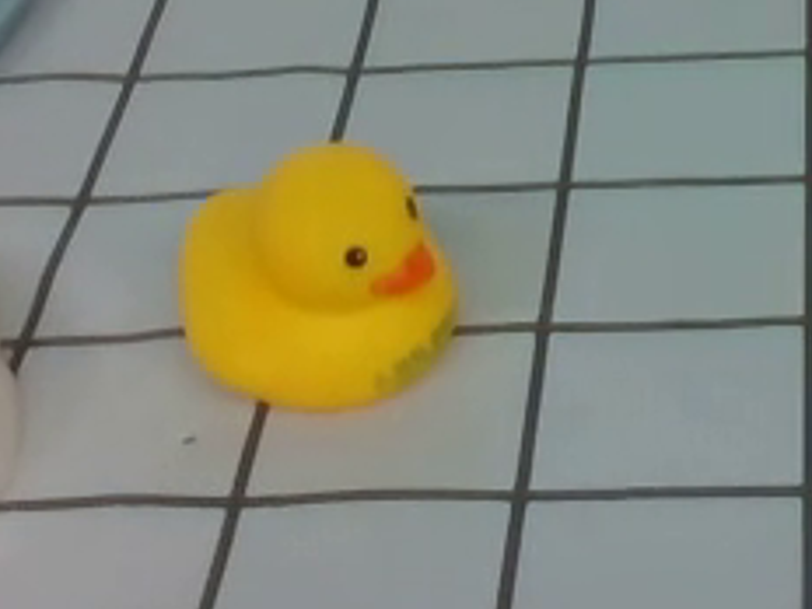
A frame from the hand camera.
Question: Let me know the depth of the duck. Answer in m.
Answer: 0.328

Question: Determine the physical width of the duck. Answer in m.
Answer: 0.042

